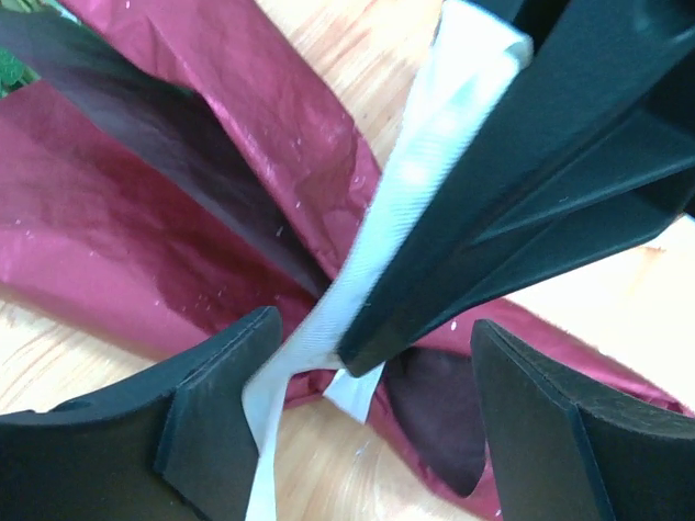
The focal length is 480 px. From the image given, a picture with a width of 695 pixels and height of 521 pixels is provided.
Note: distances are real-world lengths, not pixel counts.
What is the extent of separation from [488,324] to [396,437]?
12.2 centimetres

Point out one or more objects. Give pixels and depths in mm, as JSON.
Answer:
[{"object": "ribbon", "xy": [413, 173], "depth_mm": 75}]

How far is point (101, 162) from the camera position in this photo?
0.755ft

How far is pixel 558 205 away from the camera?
0.272 ft

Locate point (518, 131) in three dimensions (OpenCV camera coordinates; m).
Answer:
(0.025, -0.019, 0.067)

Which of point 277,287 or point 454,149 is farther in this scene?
point 277,287

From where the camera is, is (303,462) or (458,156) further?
(303,462)

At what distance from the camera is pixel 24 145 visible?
0.225 meters

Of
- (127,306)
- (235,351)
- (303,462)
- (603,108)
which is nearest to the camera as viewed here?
(603,108)

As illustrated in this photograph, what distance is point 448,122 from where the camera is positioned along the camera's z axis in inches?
2.81

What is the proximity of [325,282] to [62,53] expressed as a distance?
148mm

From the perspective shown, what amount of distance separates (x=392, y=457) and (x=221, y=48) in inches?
7.97

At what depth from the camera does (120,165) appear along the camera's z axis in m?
0.233

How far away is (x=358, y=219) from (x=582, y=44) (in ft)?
0.549

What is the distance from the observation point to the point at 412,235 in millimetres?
81

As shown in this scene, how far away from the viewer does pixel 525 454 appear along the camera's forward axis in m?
0.092

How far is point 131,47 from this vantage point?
0.192 metres

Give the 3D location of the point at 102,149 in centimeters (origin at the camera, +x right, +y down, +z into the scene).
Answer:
(-11.8, -5.3, 23.3)
